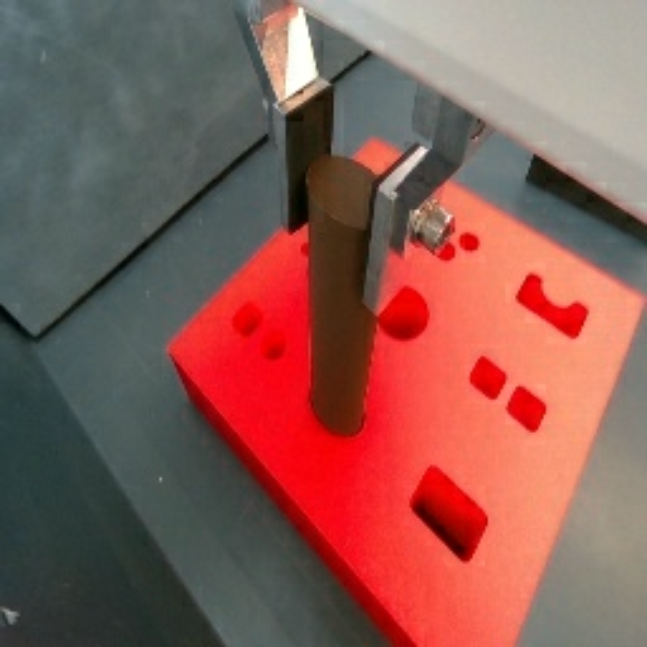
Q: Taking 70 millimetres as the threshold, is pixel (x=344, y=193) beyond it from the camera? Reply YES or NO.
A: YES.
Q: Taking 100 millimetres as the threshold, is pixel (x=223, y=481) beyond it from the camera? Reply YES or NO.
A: YES.
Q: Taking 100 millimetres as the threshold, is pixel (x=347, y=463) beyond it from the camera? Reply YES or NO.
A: YES.
